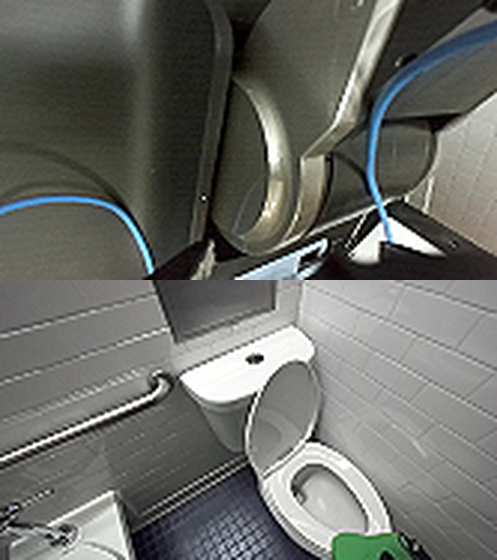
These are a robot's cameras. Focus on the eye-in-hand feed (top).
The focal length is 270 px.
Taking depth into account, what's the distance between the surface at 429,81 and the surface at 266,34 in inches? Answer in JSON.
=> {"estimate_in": 3.0}
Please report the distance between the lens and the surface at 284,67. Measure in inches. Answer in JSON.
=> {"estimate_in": 5.1}
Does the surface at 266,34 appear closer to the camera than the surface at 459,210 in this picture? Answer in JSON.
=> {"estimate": true}
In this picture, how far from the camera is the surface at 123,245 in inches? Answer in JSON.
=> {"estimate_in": 7.1}
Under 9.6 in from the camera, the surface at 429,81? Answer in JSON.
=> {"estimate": true}
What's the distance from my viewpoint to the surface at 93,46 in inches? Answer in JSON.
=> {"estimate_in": 5.5}
